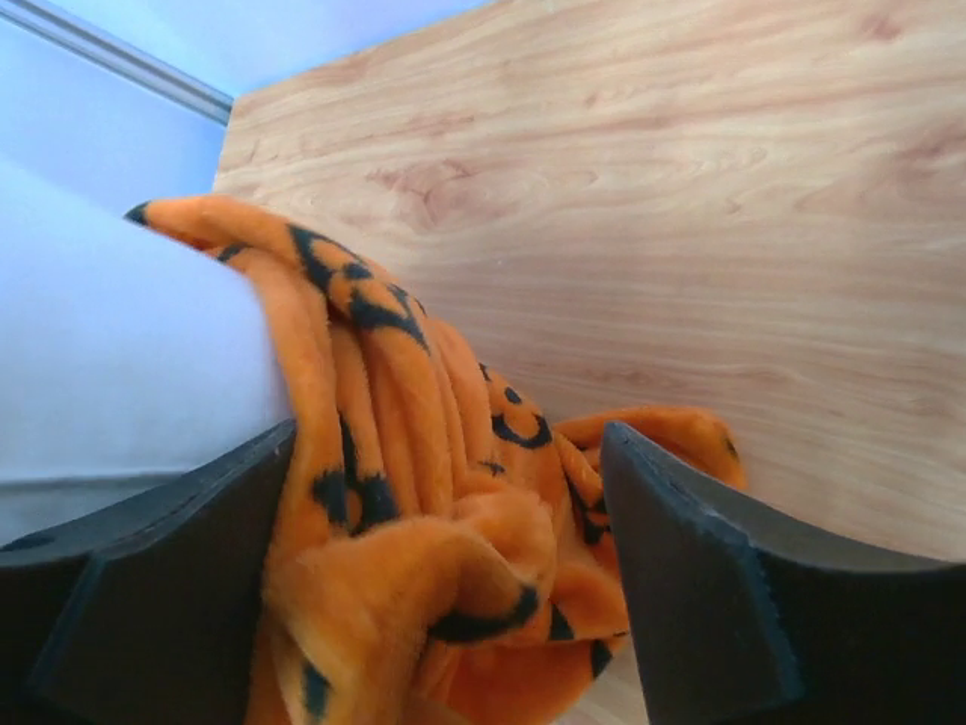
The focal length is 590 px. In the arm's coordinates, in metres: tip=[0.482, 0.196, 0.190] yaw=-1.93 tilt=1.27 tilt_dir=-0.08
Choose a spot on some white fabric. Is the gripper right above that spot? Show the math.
White fabric: at (139, 369)
Spot straight below the gripper: (453, 435)
Gap right in the picture: about -0.011 m
Gap up in the picture: about 0.003 m
Picture right, in the arm's axes = (cos(yaw), sin(yaw)) = (cos(-1.93), sin(-1.93)) = (-0.352, -0.936)
Picture up, in the arm's axes = (-sin(yaw), cos(yaw)) = (0.936, -0.352)
Move = gap right * picture right + gap up * picture up = -0.011 * (-0.352, -0.936) + 0.003 * (0.936, -0.352) = (0.007, 0.009) m
New position = tip + move = (0.482, 0.196) + (0.007, 0.009) = (0.489, 0.205) m
Distance to move = sqrt(0.007^2 + 0.009^2) = 0.011 m
Lined up (within 0.02 m)? 0.011 < 0.02, so yes
